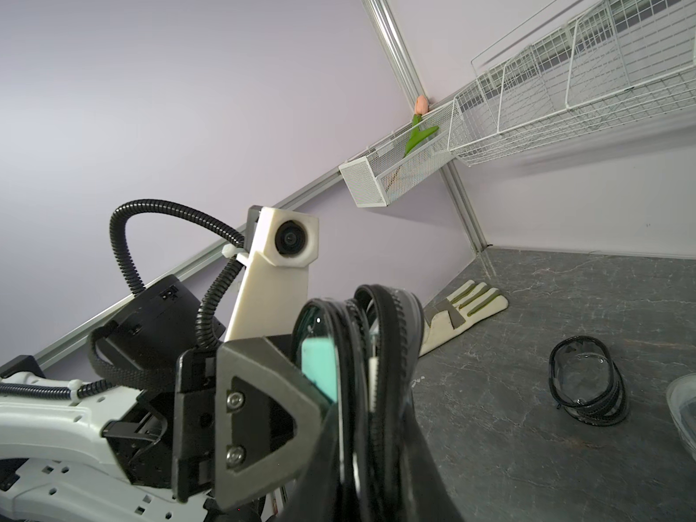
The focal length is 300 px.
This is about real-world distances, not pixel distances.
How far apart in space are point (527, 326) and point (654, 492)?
0.27 meters

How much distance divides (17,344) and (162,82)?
47.4cm

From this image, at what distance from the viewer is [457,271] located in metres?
0.85

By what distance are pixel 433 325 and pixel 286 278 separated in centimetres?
56.5

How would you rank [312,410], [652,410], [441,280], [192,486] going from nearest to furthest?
[312,410] → [192,486] → [652,410] → [441,280]

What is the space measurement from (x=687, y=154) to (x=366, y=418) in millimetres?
633

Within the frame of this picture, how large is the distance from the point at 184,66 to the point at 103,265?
0.37 metres

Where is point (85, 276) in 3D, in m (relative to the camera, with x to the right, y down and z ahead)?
(-0.450, 0.025, 0.538)

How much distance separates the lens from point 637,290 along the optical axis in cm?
45.8

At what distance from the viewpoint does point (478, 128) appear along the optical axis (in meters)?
0.66

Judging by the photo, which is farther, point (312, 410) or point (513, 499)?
point (513, 499)

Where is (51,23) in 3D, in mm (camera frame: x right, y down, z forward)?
(-475, -355, 495)

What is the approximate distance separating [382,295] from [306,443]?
5.1 cm

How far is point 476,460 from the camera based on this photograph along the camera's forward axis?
1.288 ft

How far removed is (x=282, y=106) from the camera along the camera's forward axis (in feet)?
2.12

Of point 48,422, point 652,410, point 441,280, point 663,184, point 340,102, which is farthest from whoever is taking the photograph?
point 441,280

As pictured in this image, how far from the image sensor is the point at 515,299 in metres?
0.60

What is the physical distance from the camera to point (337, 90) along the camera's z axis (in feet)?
2.26

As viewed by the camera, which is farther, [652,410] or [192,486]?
[652,410]

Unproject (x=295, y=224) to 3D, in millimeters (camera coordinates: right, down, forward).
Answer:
(-27, -18, 154)

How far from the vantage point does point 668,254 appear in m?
0.48

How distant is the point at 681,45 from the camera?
353 mm

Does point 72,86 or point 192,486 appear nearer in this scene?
point 192,486
